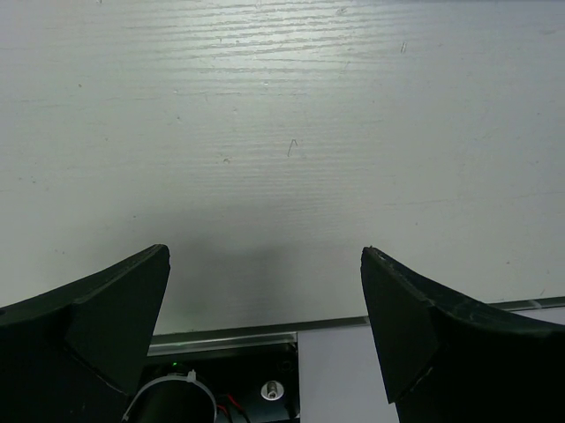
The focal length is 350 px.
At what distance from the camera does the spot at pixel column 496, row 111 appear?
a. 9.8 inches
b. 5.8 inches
a
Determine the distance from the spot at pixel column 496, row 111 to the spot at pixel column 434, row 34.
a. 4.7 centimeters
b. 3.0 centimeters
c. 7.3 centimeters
c
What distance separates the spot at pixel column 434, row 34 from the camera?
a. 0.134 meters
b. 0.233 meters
b
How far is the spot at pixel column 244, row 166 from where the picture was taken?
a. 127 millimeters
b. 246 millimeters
b
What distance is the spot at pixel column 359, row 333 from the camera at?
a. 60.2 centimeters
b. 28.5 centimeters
b
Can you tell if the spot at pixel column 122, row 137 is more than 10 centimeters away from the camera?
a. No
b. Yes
b
